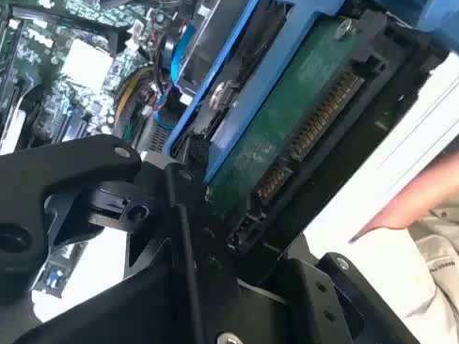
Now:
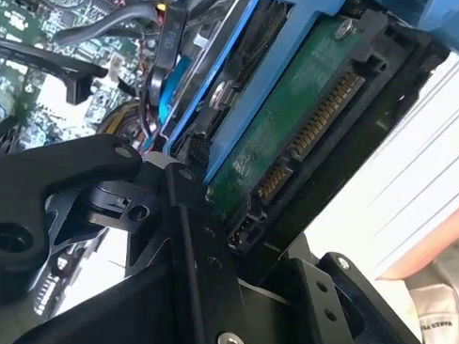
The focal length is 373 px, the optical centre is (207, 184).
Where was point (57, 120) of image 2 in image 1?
[78, 88]
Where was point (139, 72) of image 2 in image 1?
[150, 43]
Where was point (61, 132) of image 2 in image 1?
[82, 99]
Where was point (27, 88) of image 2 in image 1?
[52, 60]
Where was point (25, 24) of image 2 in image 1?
[52, 3]
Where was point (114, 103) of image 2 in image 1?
[127, 72]
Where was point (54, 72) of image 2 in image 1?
[96, 31]
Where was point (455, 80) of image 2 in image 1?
hidden
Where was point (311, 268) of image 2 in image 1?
on the gripper
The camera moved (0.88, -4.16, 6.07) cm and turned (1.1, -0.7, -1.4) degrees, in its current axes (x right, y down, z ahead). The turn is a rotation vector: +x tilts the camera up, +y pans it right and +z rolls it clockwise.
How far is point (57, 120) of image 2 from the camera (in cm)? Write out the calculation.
In image 1: (78, 88)
Lens distortion: small
Without the rotation = (78, 88) rotated by (-1.1, 0.7, 1.4) degrees = (86, 93)
Parallax in x = 86 - 57 = 29 px
Pixels from centre = 86 - 207 = -121 px
Depth = (focal length * move right - pixels from centre * move ahead) / parallax = (373 * 0.88 - (-121) * 6.07) / 29 = (328.24 - (-734.47)) / 29 = 1062.71 / 29 = 36.6 cm
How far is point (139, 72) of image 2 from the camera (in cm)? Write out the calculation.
In image 1: (150, 43)
Lens distortion: small
Without the rotation = (150, 43) rotated by (-1.1, 0.7, 1.4) degrees = (158, 50)
Parallax in y = 50 - 72 = -22 px
Pixels from centre = 50 - 184 = -134 px
Depth = (focal length * move down - pixels from centre * move ahead) / parallax = (373 * (-4.16) - (-134) * 6.07) / (-22) = (-1551.68 - (-813.38)) / (-22) = -738.3 / (-22) = 33.6 cm
